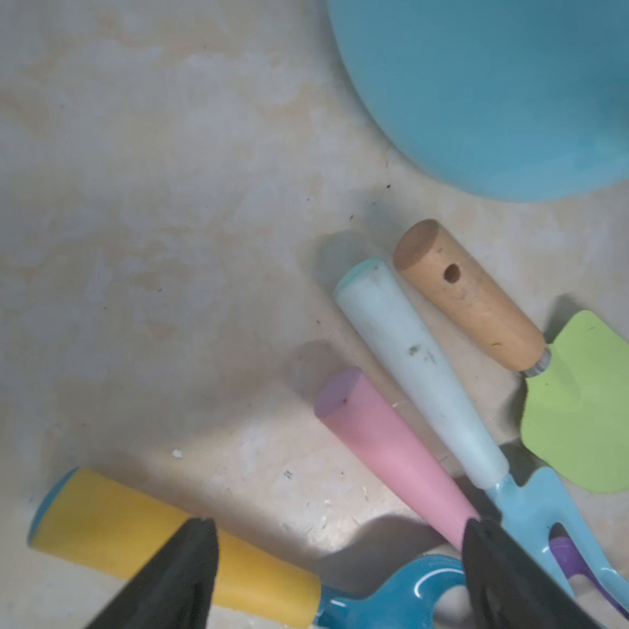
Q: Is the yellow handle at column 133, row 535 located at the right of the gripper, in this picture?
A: No
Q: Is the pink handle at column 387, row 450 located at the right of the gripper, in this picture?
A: Yes
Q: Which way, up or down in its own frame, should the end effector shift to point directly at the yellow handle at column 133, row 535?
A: Down
